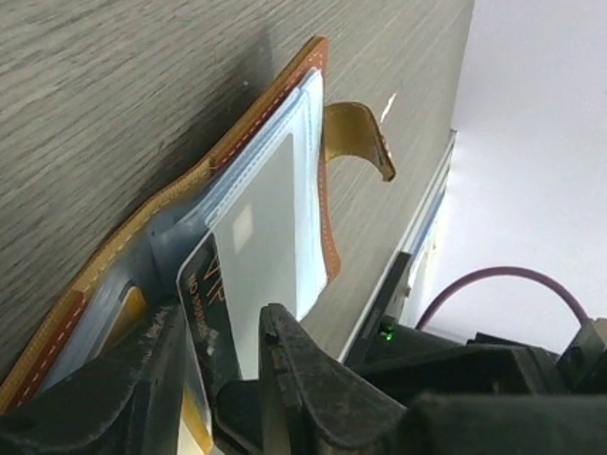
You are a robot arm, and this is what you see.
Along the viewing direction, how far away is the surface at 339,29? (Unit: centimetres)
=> 23.3 centimetres
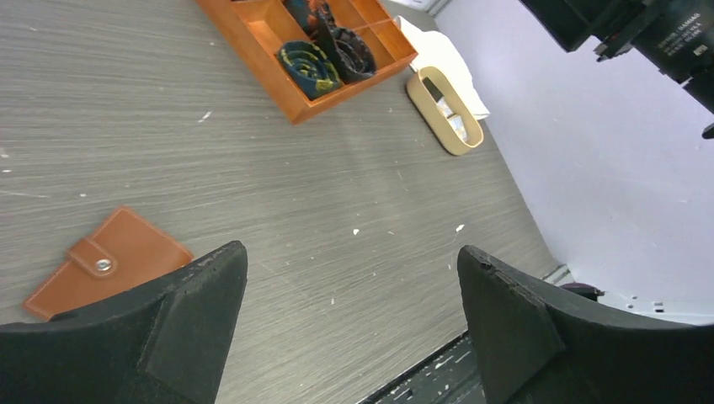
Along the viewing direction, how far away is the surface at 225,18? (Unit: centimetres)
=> 48.4 centimetres
